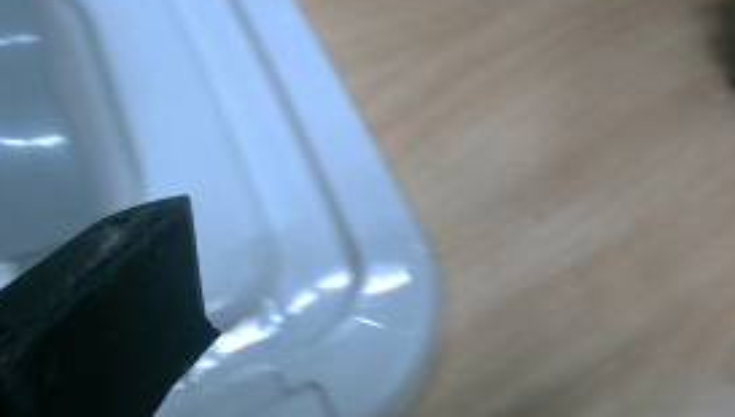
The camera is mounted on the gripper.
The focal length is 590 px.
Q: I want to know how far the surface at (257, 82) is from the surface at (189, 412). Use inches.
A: 4 inches
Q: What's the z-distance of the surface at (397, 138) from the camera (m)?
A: 0.18 metres
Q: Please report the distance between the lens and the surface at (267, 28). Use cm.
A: 20 centimetres
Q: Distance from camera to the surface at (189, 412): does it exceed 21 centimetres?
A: no
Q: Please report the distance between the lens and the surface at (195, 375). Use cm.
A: 15 centimetres
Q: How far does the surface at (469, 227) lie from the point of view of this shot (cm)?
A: 17 centimetres
